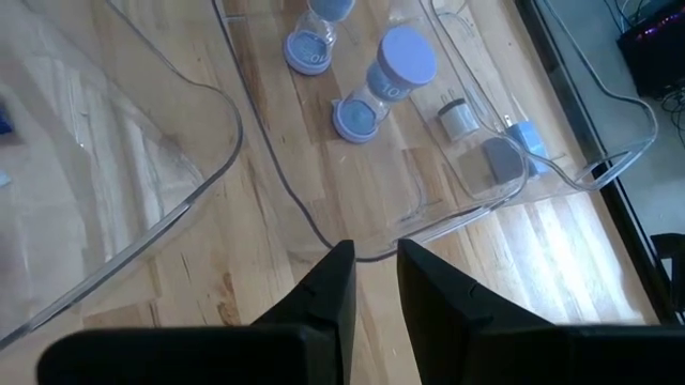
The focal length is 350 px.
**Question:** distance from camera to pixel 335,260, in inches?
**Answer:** around 3.5 inches

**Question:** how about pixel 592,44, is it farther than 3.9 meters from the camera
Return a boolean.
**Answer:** false

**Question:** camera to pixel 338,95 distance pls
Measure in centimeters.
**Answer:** around 33.0 centimeters

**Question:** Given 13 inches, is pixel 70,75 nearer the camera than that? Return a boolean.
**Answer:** true

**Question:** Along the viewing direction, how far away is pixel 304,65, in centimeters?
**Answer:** around 31.2 centimeters

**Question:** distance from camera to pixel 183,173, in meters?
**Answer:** around 0.254 meters

